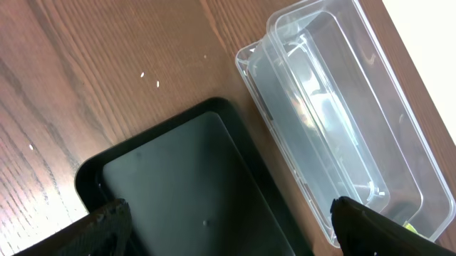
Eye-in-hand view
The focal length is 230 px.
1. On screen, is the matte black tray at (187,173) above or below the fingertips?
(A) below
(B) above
B
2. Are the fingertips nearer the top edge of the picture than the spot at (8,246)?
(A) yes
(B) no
A
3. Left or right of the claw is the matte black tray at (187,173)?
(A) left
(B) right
A
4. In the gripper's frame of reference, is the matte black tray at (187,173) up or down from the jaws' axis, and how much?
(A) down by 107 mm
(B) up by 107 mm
A
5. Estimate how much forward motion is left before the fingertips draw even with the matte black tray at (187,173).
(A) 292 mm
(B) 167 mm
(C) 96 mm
B
